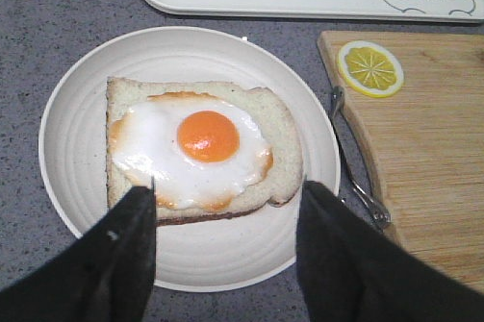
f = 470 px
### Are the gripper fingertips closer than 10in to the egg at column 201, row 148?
Yes

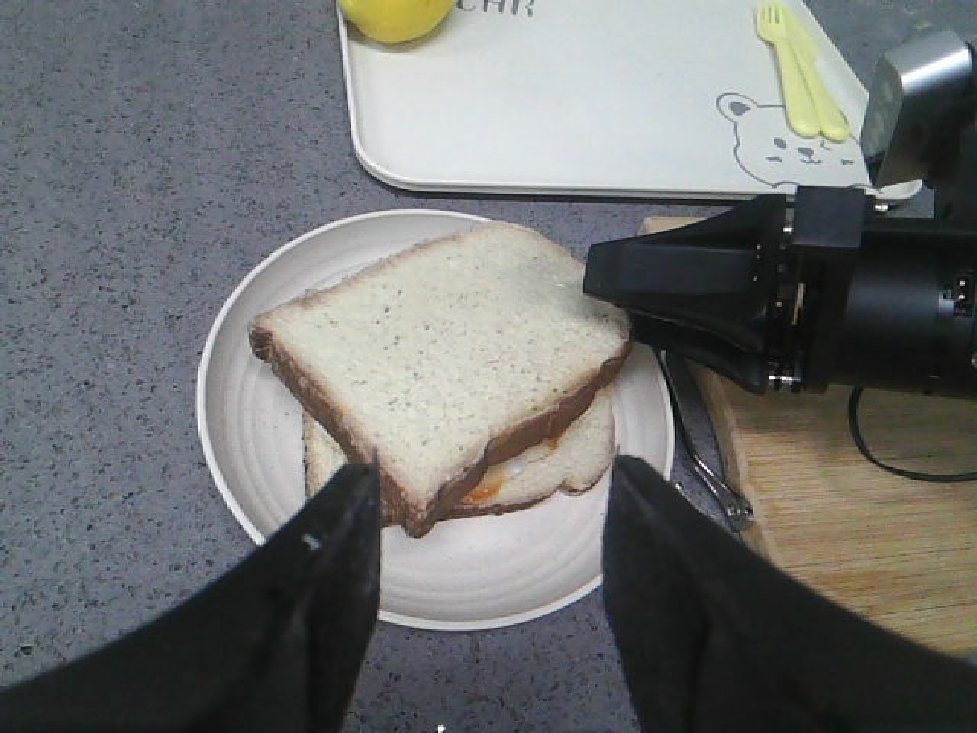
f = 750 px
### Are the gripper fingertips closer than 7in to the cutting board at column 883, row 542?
No

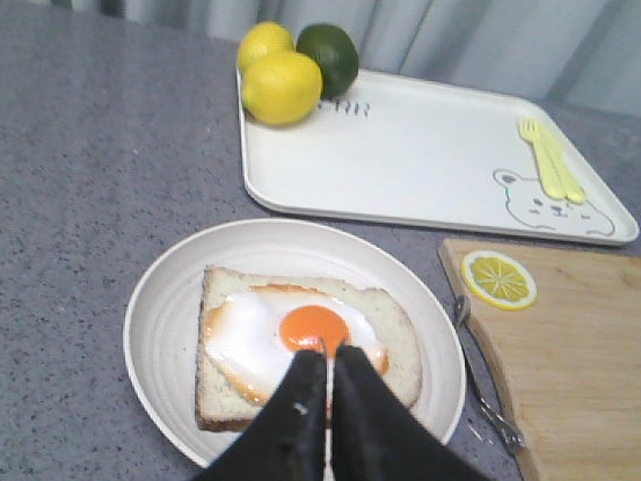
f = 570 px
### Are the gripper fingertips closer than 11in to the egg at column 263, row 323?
Yes

